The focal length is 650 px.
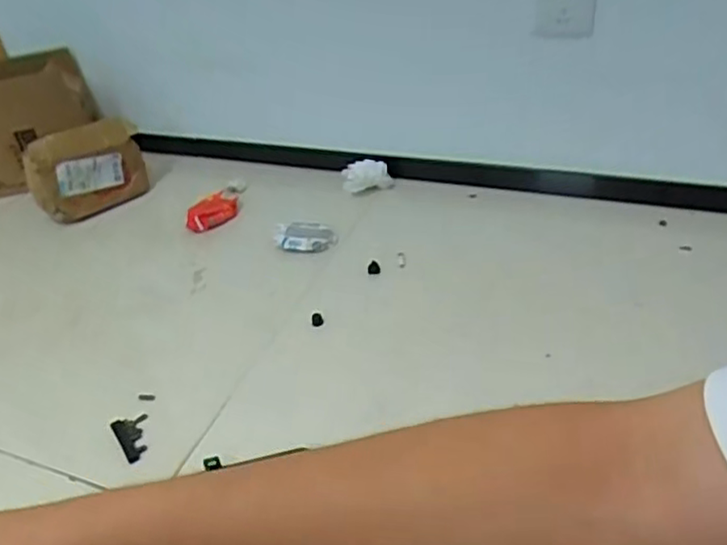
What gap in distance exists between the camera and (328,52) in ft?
2.47

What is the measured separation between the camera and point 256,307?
41.24 inches

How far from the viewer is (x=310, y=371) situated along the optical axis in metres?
0.94

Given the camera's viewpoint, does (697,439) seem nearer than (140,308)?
Yes

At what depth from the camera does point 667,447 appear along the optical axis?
0.25 metres

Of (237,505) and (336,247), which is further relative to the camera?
(336,247)

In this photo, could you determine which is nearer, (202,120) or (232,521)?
(232,521)

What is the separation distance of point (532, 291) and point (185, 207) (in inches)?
25.15

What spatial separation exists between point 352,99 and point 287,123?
263 mm

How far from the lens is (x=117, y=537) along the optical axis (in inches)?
9.52

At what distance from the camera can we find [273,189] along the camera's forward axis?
1256 millimetres

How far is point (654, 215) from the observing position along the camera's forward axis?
112.5 centimetres

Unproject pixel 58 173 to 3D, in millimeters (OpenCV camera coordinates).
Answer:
(-547, -178, 1166)

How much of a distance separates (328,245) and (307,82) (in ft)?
0.97

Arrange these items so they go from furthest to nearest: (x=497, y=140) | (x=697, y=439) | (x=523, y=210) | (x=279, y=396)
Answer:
1. (x=523, y=210)
2. (x=497, y=140)
3. (x=279, y=396)
4. (x=697, y=439)

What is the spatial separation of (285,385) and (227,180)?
50.1cm

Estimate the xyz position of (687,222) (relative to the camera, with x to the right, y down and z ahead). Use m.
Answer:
(0.556, -0.086, 1.111)

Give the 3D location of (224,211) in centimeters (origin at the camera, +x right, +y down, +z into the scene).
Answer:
(-25.2, -11.0, 118.0)

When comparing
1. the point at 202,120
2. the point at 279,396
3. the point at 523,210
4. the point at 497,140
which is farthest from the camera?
the point at 202,120

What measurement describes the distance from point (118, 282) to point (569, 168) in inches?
31.22

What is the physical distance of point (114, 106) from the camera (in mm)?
1451

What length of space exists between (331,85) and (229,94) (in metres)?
0.33

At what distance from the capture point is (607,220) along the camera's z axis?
3.740 ft
